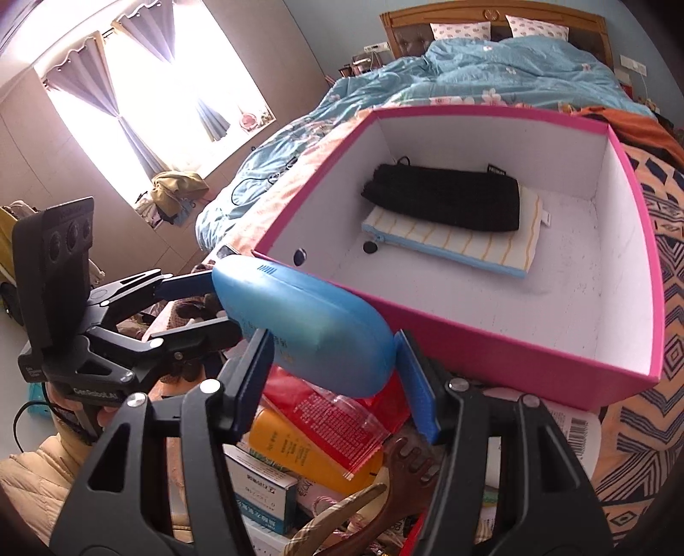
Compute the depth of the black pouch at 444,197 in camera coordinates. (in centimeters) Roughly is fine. Looks like 25 centimeters.
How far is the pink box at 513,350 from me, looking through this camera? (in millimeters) Depth: 95 millimeters.
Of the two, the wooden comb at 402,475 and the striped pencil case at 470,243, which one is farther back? It would be the striped pencil case.
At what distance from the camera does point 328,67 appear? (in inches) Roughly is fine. Maybe 85 inches.
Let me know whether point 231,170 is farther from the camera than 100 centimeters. Yes.
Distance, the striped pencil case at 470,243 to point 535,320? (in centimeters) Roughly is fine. The distance is about 10 centimeters.
